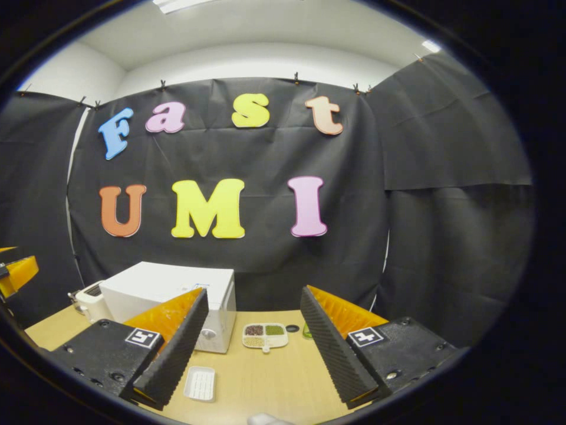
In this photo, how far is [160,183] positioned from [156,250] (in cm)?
39.3

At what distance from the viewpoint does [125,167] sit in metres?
0.744

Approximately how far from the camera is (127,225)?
0.759m

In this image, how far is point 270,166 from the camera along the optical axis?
881 millimetres

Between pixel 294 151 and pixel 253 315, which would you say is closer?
pixel 253 315

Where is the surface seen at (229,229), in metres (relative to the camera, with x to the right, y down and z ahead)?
(-0.248, 0.093, 0.857)

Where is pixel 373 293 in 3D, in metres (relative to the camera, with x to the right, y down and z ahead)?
(0.562, 0.523, 0.938)

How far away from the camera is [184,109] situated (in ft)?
2.577

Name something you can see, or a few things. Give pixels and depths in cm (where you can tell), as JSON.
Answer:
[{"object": "divided food dish", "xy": [264, 335], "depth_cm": 54.2}, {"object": "small white tray", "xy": [199, 383]}, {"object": "white microwave oven", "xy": [161, 281], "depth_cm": 49.5}, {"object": "toaster", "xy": [91, 304]}, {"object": "wooden table", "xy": [275, 378]}]

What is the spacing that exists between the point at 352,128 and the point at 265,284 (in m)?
1.031

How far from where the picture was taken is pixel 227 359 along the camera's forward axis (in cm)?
39.4

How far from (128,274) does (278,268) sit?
66.6cm

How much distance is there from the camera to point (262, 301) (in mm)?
862

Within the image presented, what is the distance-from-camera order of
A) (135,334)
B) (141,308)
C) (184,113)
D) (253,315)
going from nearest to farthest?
(135,334), (141,308), (253,315), (184,113)

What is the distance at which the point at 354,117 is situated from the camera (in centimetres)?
90.3

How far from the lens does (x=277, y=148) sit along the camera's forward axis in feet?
2.894

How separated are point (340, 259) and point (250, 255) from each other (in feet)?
1.487
